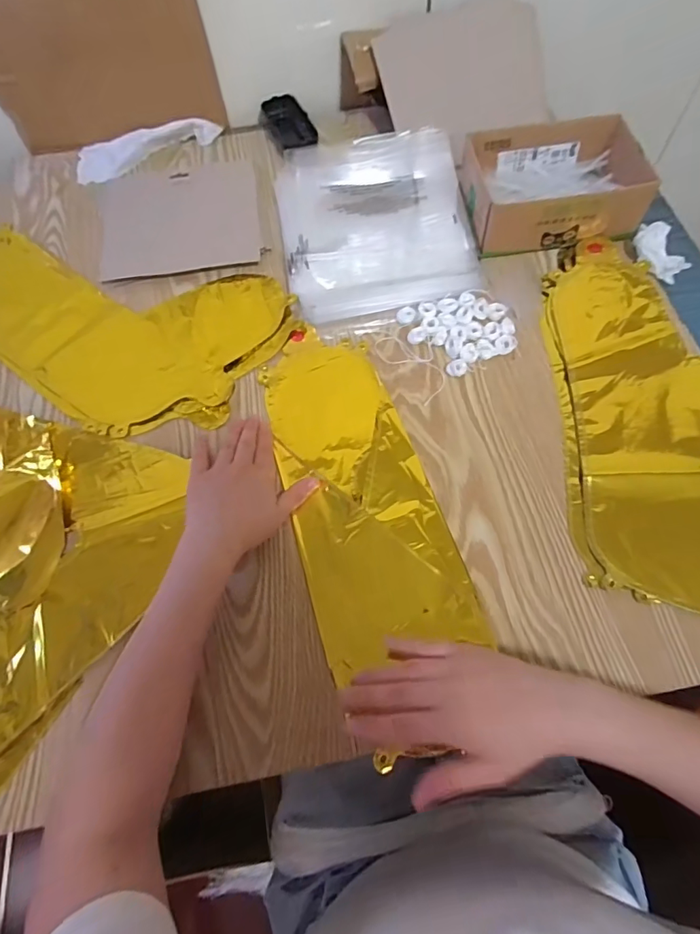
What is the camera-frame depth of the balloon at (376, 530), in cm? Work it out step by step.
Edges: (295, 334), (385, 662)
Real size across the line of sight ≈ 31.7 cm
Apparent size = √((385 − 295)² + (662 − 334)²) = 340 px
Focal length ≈ 480 px
Distance from the camera = focal length × real size ÷ apparent size = 480 × 31.7 ÷ 340 = 44.8 cm
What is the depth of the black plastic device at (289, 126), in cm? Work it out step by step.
Edges: (272, 97), (306, 147)
Real size across the line of sight ≈ 8.3 cm
Apparent size = √((306 − 272)² + (147 − 97)²) = 60 px
Distance from the camera = focal length × real size ÷ apparent size = 480 × 8.3 ÷ 60 = 66.4 cm
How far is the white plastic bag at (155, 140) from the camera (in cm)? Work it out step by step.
Edges: (76, 174), (221, 127)
Real size across the line of sight ≈ 20.5 cm
Apparent size = √((221 − 76)² + (174 − 127)²) = 152 px
Distance from the camera = focal length × real size ÷ apparent size = 480 × 20.5 ÷ 152 = 64.7 cm
